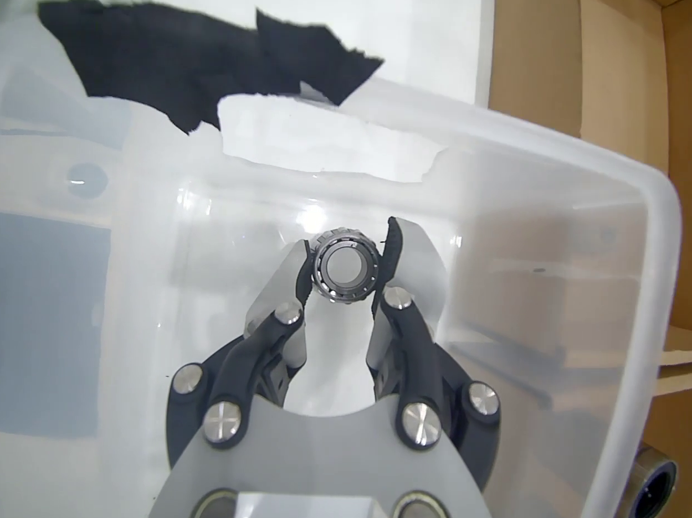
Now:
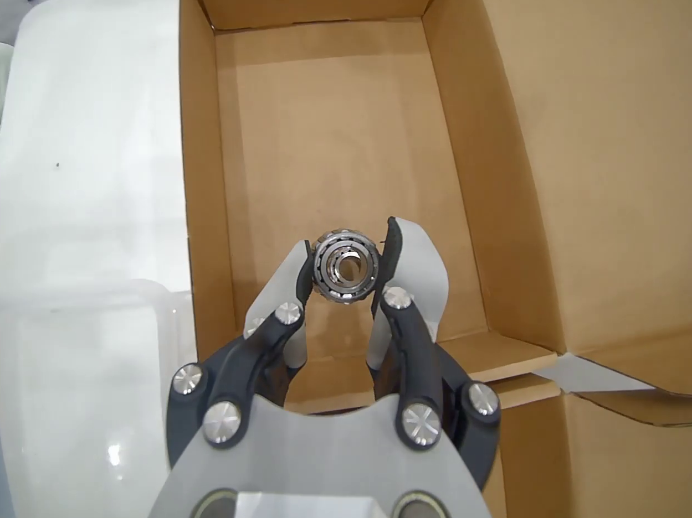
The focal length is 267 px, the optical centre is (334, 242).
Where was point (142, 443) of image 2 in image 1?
[335, 373]
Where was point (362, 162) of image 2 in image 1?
[615, 123]
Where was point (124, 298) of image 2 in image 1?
[353, 187]
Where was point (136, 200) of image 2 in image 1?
[386, 65]
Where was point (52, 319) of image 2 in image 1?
[241, 187]
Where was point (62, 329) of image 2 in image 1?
[254, 205]
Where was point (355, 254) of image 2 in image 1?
moved
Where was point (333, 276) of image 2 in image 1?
moved
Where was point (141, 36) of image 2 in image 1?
out of view
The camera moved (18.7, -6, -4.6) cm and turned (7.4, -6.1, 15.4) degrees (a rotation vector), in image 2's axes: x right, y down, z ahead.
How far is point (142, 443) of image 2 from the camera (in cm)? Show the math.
Match in image 1: (335, 373)
Lens distortion: too large to triangulate
Depth by eye ≈ 19.1 cm
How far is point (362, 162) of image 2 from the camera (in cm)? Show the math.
Match in image 1: (615, 123)
Lens distortion: too large to triangulate
Depth by eye ≈ 22.4 cm
